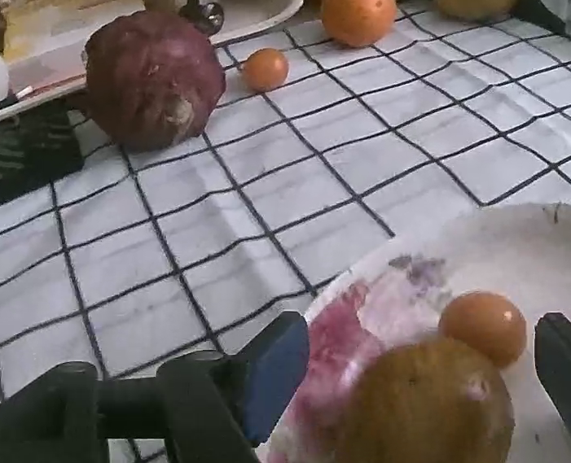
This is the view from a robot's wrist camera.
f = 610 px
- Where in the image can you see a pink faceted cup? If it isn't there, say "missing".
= missing
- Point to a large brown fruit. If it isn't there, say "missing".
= (424, 419)
